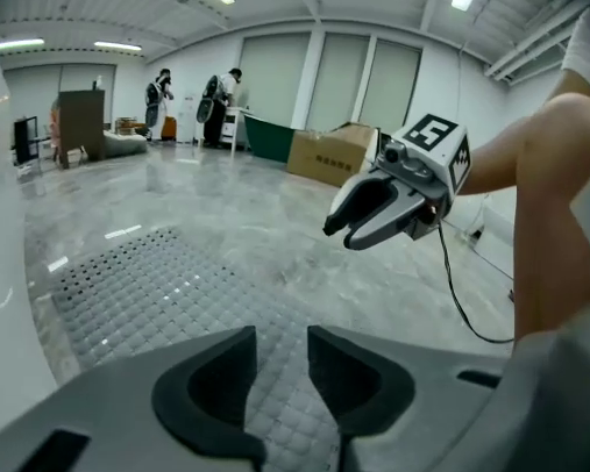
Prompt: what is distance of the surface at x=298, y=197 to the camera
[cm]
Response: Around 109.3cm

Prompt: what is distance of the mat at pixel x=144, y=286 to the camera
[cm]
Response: Around 29.0cm

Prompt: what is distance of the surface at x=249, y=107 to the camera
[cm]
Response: Around 321.4cm

